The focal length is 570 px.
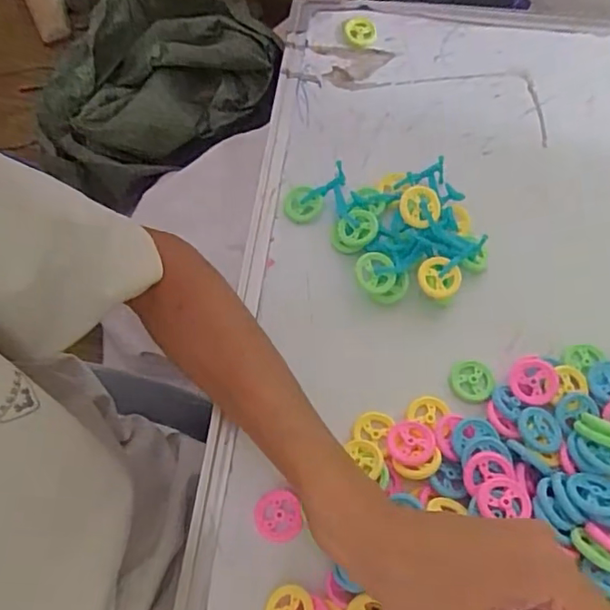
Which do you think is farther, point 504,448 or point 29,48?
point 29,48

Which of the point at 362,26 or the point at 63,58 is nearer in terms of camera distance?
the point at 362,26

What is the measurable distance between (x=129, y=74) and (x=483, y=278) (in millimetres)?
732

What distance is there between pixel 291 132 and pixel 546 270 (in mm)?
257

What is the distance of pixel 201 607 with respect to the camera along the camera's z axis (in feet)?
1.08

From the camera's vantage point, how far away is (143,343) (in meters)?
0.78

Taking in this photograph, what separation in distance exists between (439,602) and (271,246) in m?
0.28

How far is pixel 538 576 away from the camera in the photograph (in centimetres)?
22.7

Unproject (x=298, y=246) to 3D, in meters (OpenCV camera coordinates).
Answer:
(-0.005, -0.045, 0.439)

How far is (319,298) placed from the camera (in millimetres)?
425

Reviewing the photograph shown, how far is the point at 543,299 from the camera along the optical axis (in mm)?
528

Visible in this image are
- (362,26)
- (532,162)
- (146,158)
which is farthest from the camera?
(146,158)

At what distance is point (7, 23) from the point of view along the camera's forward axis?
4.378 ft

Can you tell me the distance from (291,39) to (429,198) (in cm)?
23.4

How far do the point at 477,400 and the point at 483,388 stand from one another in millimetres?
10

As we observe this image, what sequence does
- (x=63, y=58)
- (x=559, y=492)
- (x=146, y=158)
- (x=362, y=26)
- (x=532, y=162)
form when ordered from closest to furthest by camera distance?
(x=559, y=492) < (x=532, y=162) < (x=362, y=26) < (x=146, y=158) < (x=63, y=58)

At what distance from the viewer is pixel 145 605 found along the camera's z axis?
387mm

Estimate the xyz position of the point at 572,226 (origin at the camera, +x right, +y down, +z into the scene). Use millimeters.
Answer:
(228, -67, 491)

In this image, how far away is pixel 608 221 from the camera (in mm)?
485

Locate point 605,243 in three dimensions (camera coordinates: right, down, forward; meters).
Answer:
(0.259, -0.053, 0.495)

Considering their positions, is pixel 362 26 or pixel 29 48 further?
pixel 29 48

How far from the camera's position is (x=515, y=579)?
0.752 feet

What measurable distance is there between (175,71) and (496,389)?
0.80 meters
